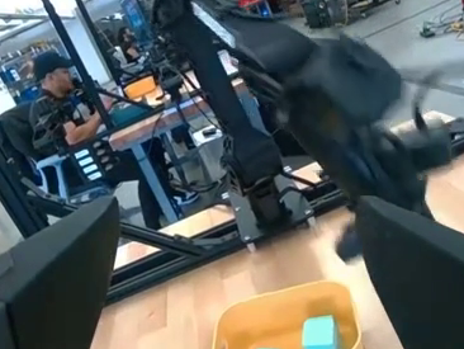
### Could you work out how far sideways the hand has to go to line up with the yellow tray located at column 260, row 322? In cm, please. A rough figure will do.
5 centimetres right

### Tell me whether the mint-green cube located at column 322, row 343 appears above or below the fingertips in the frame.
below

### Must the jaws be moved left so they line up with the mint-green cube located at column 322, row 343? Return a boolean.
false

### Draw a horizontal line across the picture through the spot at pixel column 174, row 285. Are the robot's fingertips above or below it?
above

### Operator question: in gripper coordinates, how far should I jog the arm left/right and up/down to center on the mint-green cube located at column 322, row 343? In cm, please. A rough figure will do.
10 centimetres right and 26 centimetres down

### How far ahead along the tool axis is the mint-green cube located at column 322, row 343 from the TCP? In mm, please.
194 millimetres

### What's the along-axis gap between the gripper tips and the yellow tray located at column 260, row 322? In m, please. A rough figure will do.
0.27 metres

